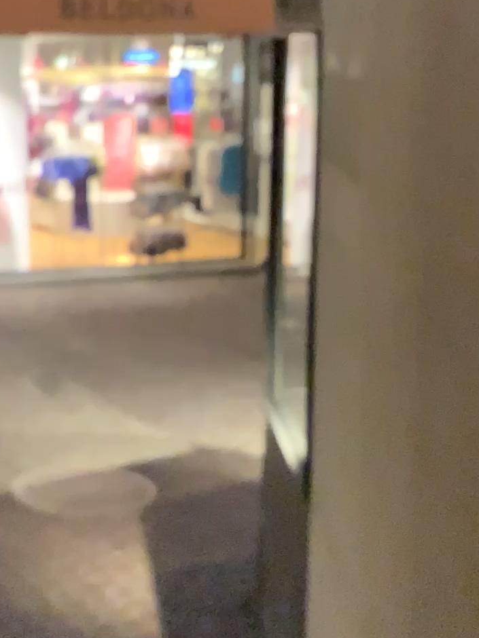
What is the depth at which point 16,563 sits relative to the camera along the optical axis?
4.62m

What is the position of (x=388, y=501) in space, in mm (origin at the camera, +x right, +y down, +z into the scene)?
(323, 394, 2433)

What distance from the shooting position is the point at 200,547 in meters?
4.93

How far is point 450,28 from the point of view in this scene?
183cm

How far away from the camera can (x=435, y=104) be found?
1.94m

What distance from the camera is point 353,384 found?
8.87 ft

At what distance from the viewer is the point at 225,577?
461 cm

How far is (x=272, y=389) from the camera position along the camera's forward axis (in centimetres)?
416

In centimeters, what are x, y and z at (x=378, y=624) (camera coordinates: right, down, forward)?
(31, 69, 256)

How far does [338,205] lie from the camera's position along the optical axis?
2823 mm

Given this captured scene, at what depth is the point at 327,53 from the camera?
8.99ft

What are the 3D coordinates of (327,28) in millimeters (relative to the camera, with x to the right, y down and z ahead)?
(222, -729, 2714)
